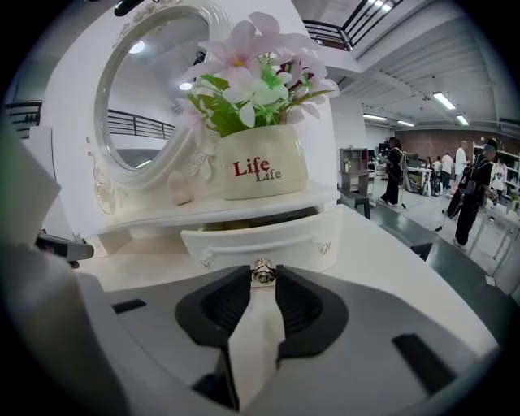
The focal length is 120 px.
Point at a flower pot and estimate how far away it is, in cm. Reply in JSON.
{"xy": [261, 162], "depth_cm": 12.2}
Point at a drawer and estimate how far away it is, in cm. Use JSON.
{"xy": [305, 243], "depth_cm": 11.8}
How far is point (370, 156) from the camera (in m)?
2.81
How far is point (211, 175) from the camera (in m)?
0.23
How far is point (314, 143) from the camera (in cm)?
24.7
